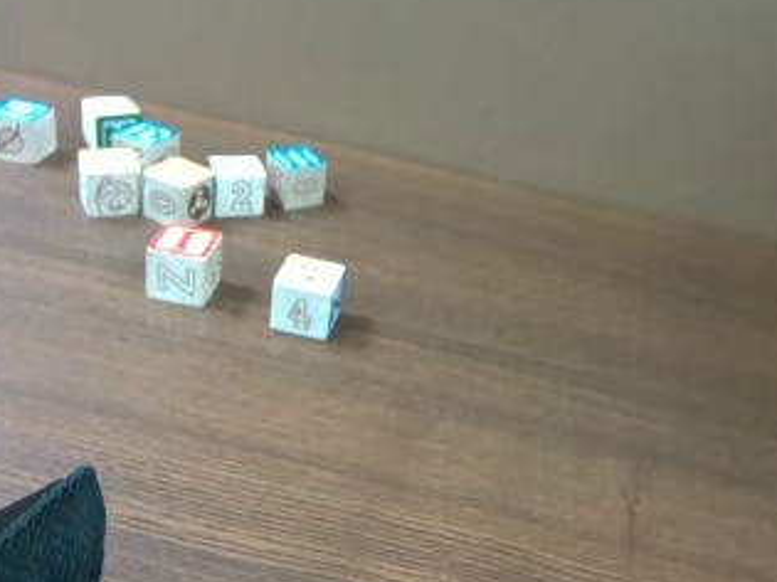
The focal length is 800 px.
The physical width of the cube at <309, 282> comes out to 3.5 centimeters.
